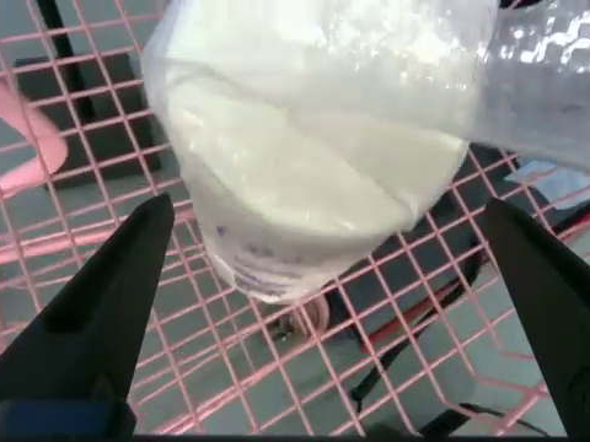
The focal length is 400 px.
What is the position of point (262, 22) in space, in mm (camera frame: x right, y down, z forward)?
(-7, -43, 88)

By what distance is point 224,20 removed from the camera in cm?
8.9

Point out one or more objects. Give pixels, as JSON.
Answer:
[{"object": "white pack", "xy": [314, 160]}]

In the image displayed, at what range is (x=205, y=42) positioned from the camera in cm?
8.9

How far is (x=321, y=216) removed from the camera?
88 mm

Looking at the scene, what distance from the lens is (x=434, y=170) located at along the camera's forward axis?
9.5 cm

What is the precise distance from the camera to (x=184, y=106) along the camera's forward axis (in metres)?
0.088

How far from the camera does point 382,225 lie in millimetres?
92

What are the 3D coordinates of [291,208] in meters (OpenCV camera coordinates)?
(-0.001, -0.003, 0.088)

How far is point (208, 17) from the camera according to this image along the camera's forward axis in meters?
0.090

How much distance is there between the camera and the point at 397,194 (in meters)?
0.093
